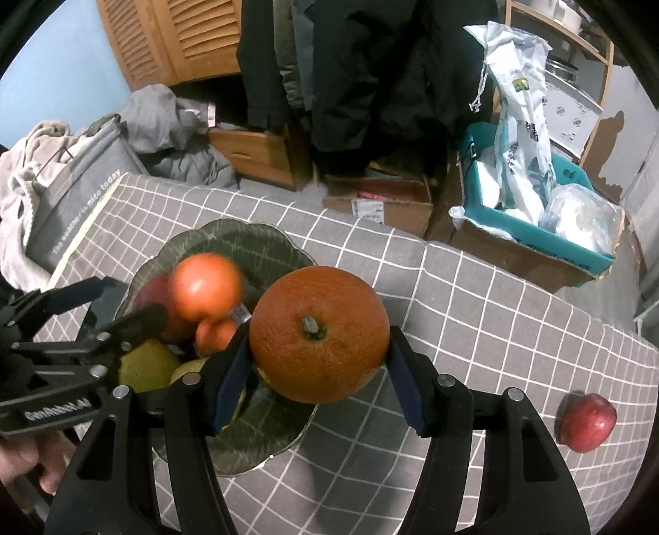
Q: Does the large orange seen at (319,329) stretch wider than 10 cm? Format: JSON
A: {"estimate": false}
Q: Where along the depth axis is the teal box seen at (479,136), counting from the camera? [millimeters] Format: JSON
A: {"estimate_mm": 388}
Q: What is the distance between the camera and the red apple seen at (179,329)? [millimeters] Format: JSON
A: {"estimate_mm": 207}
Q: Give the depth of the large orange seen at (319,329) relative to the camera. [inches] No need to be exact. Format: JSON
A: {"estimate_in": 3}
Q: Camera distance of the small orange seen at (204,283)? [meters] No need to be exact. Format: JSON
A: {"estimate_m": 0.19}
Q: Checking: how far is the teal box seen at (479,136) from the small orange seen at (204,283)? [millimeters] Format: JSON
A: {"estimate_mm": 536}
